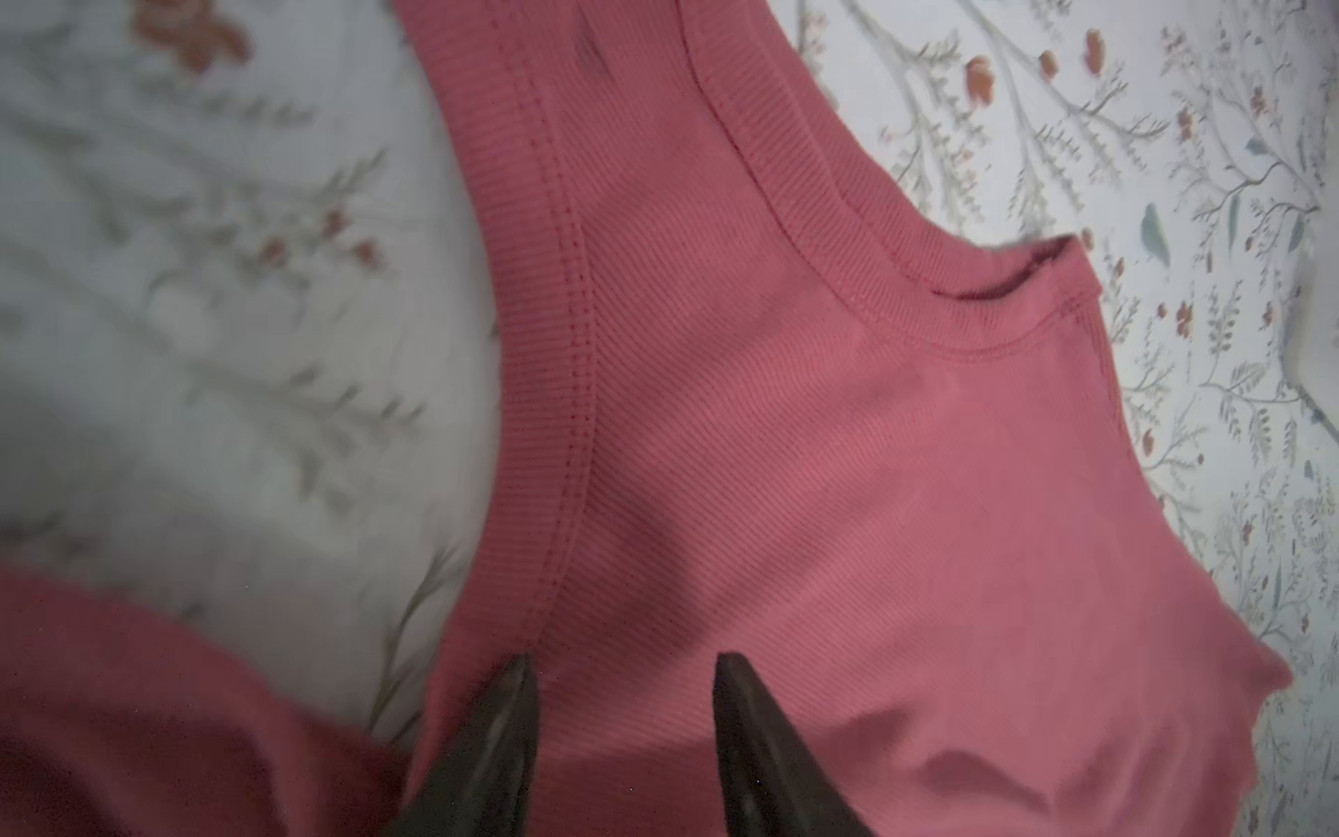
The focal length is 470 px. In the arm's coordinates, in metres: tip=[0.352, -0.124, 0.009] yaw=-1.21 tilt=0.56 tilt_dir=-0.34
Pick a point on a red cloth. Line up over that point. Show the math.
Red cloth: pixel (820, 469)
Spot straight below the gripper: (612, 664)
Offset right in the image ≈ 0.056 m
Offset up in the image ≈ 0.036 m
Image right, in the arm's axes = (cos(yaw), sin(yaw)) = (cos(-1.21), sin(-1.21)) = (0.353, -0.936)
Image up, in the arm's axes = (-sin(yaw), cos(yaw)) = (0.936, 0.353)
Move = offset right · image right + offset up · image up = 0.056 · (0.353, -0.936) + 0.036 · (0.936, 0.353) = (0.053, -0.040) m
Goal = tip + move = (0.352, -0.124) + (0.053, -0.040) = (0.405, -0.164) m
Distance to move = √(0.053² + (-0.040)²) = 0.066 m
Lined up before moving (within 0.02 m)? 0.066 ≥ 0.02, so no
